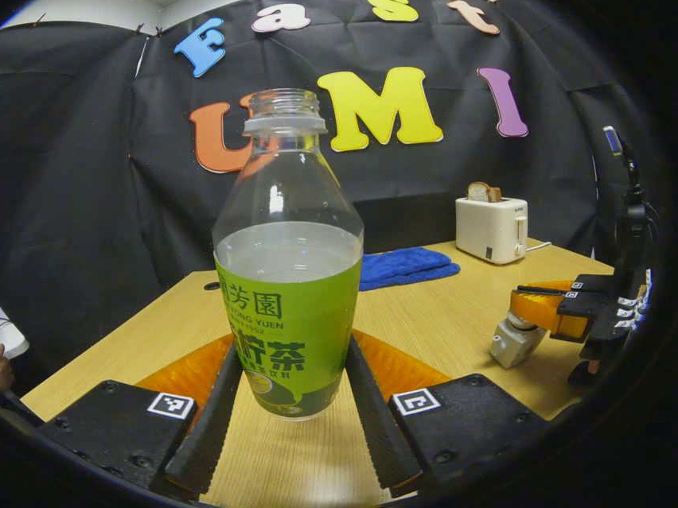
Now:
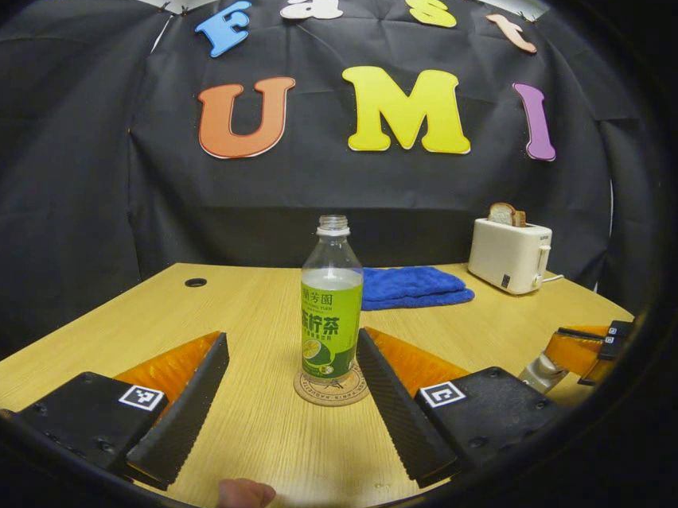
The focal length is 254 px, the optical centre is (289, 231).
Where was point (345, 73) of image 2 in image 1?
[320, 81]
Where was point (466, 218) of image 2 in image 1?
[448, 199]
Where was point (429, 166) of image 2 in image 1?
[406, 157]
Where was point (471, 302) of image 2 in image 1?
[457, 275]
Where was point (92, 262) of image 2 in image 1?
[114, 280]
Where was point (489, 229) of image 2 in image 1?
[468, 207]
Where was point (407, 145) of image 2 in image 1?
[384, 140]
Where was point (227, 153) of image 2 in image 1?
[223, 167]
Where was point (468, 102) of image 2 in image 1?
[436, 93]
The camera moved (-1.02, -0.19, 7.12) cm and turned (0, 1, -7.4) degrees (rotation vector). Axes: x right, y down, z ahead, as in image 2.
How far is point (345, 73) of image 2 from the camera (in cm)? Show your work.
In image 1: (320, 81)
Lens distortion: too large to triangulate
Depth by eye ≈ 51.9 cm
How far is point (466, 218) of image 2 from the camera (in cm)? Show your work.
In image 1: (448, 199)
Lens distortion: too large to triangulate
Depth by eye ≈ 53.4 cm
